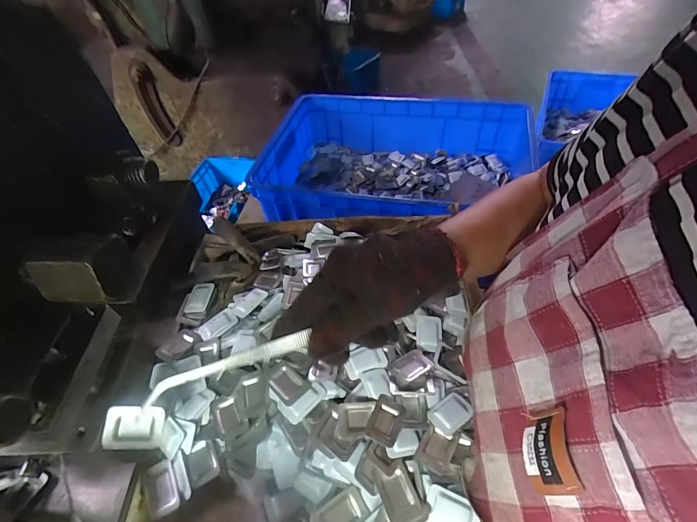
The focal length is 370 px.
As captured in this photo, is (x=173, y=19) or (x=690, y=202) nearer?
(x=690, y=202)

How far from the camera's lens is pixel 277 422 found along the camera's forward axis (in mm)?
322

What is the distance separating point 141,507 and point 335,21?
1.537 meters

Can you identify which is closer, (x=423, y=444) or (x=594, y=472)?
(x=594, y=472)

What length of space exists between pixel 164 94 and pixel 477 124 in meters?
1.168

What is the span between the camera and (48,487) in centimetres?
30.8

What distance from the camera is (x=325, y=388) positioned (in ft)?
1.101

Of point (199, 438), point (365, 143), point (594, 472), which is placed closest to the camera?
point (594, 472)

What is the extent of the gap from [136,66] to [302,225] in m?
1.192

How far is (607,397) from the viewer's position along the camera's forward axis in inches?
7.51

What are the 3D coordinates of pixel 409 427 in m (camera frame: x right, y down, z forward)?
(0.051, 0.141, 0.310)

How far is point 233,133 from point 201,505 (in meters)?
1.447

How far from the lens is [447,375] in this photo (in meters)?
0.352

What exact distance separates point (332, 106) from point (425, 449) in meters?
0.751

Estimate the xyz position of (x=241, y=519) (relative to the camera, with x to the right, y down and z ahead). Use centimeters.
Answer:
(-8.7, 21.2, 30.2)

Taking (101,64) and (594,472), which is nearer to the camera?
(594,472)

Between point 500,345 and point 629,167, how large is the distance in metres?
0.140

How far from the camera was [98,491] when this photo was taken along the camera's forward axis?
30.5 centimetres

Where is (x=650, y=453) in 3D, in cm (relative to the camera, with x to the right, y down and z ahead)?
(13.9, 8.8, 16.9)

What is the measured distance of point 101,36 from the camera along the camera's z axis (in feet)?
4.080

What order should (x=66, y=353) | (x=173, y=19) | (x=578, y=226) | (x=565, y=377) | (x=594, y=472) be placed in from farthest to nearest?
(x=173, y=19)
(x=66, y=353)
(x=578, y=226)
(x=565, y=377)
(x=594, y=472)

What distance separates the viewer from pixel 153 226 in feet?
1.471

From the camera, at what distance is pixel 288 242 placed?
1.577 ft
